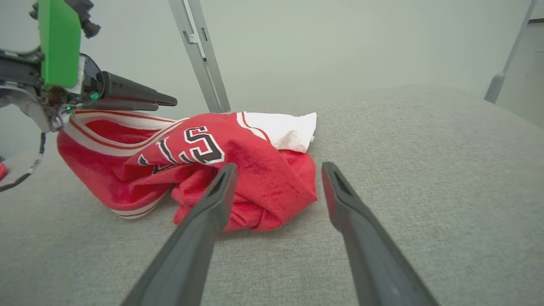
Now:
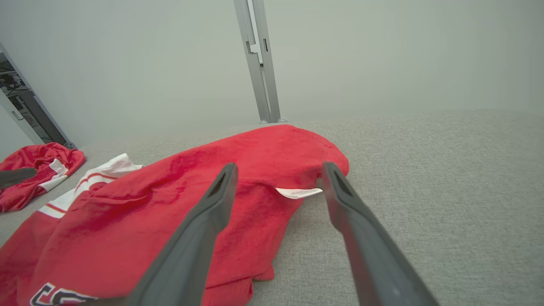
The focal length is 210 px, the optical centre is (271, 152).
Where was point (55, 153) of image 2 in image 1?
out of view
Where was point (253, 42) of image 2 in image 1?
[191, 32]
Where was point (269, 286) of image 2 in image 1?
hidden
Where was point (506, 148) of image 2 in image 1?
[417, 116]
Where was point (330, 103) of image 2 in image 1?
[277, 91]
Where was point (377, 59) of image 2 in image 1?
[316, 44]
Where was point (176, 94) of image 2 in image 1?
hidden
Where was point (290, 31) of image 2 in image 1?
[227, 19]
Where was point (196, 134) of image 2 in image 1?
hidden
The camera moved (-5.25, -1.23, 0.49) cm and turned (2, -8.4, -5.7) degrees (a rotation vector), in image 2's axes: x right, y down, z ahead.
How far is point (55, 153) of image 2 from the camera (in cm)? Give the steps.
In image 1: out of view, so can't triangulate
Depth: about 43.1 cm
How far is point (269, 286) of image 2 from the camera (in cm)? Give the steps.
In image 1: hidden, so can't triangulate
Depth: about 17.4 cm
